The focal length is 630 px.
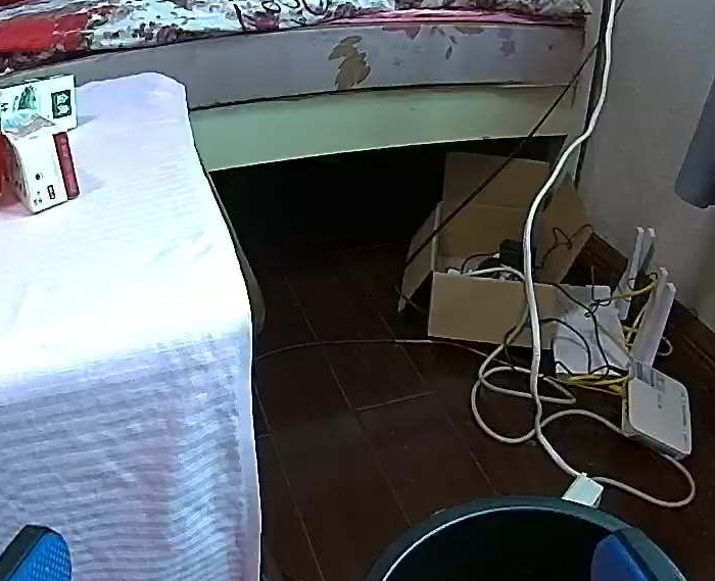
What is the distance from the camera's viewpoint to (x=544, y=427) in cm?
81.9

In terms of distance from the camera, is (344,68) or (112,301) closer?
(112,301)

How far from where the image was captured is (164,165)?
43.6cm

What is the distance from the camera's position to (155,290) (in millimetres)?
295

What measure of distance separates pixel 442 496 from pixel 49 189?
1.858 feet

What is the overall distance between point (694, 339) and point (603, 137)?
0.402 m

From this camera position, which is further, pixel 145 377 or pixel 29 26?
pixel 29 26

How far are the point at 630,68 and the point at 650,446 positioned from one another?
62.5cm

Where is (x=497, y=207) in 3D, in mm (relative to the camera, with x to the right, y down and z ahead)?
(255, -152, 1120)

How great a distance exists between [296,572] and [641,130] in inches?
34.48

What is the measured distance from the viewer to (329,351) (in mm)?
960

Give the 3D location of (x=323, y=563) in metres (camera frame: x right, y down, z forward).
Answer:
(-0.036, 0.299, 0.646)

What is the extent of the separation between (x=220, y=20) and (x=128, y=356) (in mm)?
631

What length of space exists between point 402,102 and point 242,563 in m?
0.741

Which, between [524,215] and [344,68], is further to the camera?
[524,215]

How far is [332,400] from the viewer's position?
0.867 meters

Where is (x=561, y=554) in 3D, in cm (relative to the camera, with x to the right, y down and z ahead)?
(16.2, 20.3, 44.1)

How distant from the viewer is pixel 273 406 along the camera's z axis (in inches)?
33.65

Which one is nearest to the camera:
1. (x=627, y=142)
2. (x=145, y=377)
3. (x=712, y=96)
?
(x=145, y=377)

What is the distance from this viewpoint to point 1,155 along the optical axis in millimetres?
387

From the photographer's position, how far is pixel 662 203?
0.966 meters

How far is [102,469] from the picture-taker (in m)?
0.300

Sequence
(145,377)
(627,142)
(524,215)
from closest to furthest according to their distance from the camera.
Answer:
(145,377), (627,142), (524,215)
